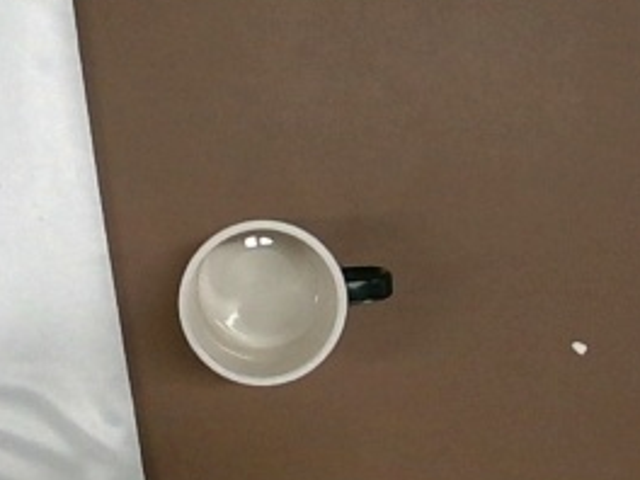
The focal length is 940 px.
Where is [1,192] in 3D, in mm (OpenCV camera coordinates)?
(-204, -30, 599)

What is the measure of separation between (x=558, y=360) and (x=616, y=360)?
1.57 inches

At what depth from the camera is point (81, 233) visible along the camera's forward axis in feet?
1.98

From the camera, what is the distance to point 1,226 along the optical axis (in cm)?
60.1

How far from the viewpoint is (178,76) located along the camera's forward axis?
0.60m

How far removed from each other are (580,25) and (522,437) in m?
0.27

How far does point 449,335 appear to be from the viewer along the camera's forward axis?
626mm

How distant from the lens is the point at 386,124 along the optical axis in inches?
24.18

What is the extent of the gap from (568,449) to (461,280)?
140 millimetres

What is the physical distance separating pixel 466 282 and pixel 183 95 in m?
0.22

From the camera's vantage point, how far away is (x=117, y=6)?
598 millimetres

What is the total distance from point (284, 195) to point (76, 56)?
15.7 centimetres

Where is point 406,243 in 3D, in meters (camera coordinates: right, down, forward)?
(0.056, 0.003, 0.620)

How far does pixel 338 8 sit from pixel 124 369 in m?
0.27

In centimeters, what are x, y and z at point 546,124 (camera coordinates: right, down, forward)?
(14.7, -7.4, 62.1)

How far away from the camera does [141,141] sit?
60.5cm

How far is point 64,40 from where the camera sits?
596mm

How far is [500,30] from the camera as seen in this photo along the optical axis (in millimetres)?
615
